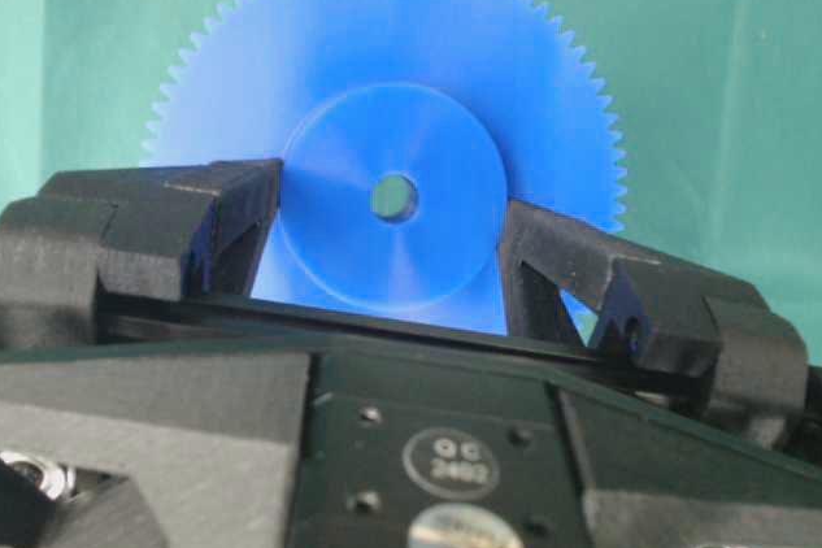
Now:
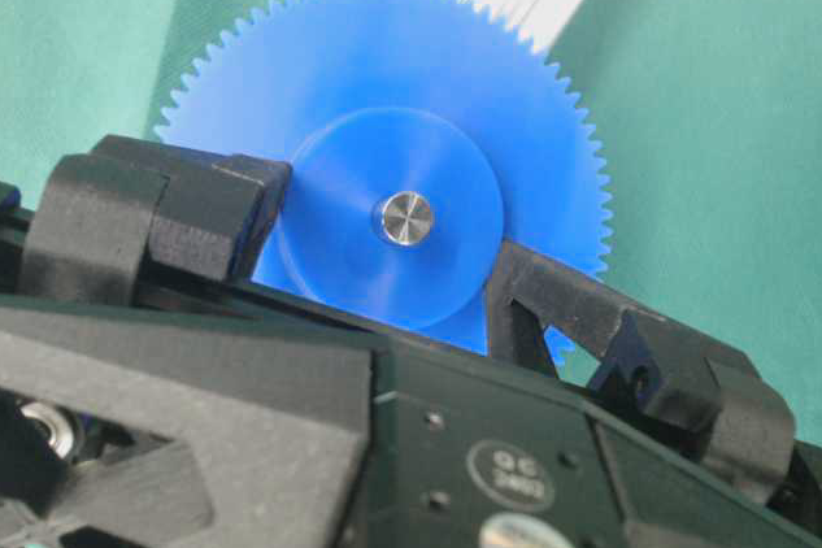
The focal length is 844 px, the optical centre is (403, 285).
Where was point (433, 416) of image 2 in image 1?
moved
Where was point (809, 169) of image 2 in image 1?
[630, 129]
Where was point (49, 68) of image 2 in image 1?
out of view
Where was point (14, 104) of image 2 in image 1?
out of view
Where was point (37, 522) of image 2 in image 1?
moved
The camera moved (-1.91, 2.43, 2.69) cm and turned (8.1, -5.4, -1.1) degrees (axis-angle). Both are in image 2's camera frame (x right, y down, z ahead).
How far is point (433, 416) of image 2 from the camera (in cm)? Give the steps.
Same point in image 1: it moved, so can't triangulate
Estimated depth ≈ 9.4 cm
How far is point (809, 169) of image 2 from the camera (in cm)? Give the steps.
Same point in image 1: (630, 129)
Lens distortion: small
Corrected for the turn = (630, 129) rotated by (-8.1, 5.4, 1.1) degrees = (715, 252)
Parallax in x = 715 - 809 = -94 px
Pixels from centre = 715 - 403 = 312 px
Depth = (focal length * move right - pixels from centre * move ahead) / parallax = (844 * (-1.91) - 312 * 2.69) / (-94) = (-1612.04 - 839.28) / (-94) = -2451.32 / (-94) = 26.1 cm
